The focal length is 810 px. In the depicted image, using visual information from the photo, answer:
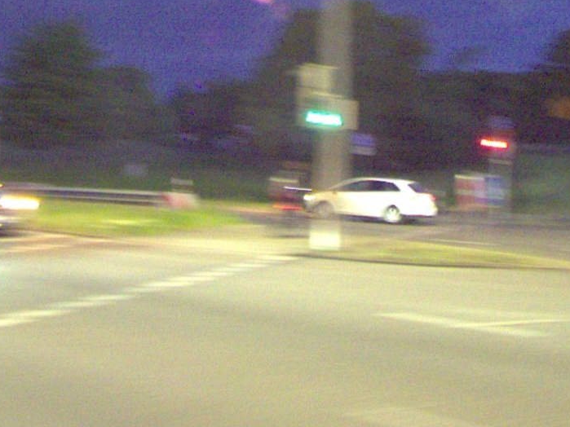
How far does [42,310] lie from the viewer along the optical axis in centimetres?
801

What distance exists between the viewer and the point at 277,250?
15.1m

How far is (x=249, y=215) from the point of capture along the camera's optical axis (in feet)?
87.1

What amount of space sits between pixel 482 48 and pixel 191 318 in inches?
1854

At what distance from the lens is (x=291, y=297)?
9864 millimetres

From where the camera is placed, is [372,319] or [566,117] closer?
[372,319]

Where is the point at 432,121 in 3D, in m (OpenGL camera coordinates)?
(8.24, 5.07, -47.81)

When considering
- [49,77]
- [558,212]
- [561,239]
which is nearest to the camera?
[561,239]

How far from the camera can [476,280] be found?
12.2 metres

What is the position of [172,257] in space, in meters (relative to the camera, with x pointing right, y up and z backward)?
(-1.91, -0.72, -13.59)

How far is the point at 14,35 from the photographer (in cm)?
4484

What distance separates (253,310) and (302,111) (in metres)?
7.43

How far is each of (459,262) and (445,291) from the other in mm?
3453

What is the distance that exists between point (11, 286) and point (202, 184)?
96.0 ft

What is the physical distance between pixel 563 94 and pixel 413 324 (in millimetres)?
65774

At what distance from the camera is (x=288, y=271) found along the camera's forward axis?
12.2 m

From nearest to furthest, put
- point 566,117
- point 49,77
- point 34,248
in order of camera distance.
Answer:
point 34,248, point 49,77, point 566,117

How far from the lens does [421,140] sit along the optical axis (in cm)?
4746

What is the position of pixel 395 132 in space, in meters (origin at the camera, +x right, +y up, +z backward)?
(6.10, 4.43, -47.18)

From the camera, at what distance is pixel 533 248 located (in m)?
18.0

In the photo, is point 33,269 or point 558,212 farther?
point 558,212

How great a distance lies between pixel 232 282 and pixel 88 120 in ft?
118

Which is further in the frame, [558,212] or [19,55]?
[19,55]
